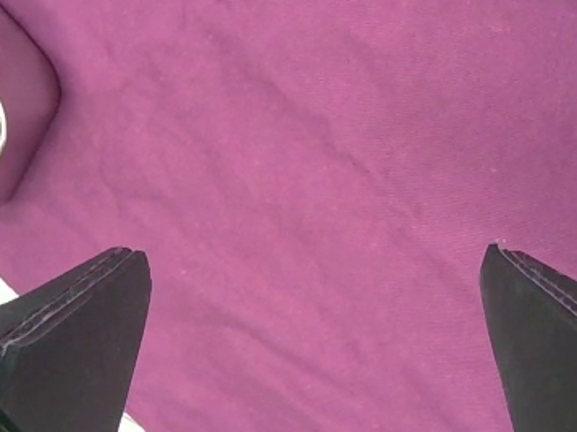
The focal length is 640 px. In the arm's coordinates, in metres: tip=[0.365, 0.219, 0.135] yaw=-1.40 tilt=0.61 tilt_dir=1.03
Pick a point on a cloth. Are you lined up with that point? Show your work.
Cloth: pixel (367, 36)
Going straight down, the gripper lands at: (456, 88)
Error right in the image ≈ -0.038 m
Error up in the image ≈ 0.015 m
Image right, in the arm's axes = (cos(yaw), sin(yaw)) = (cos(-1.40), sin(-1.40)) = (0.170, -0.985)
Image up, in the arm's axes = (-sin(yaw), cos(yaw)) = (0.985, 0.170)
Move = error right × image right + error up × image up = -0.038 × (0.170, -0.985) + 0.015 × (0.985, 0.170) = (0.008, 0.040) m
Goal = tip + move = (0.365, 0.219) + (0.008, 0.040) = (0.373, 0.259) m
Length of the move = √(0.008² + 0.040²) = 0.041 m
Lined up (within 0.02 m)? 0.041 ≥ 0.02, so no
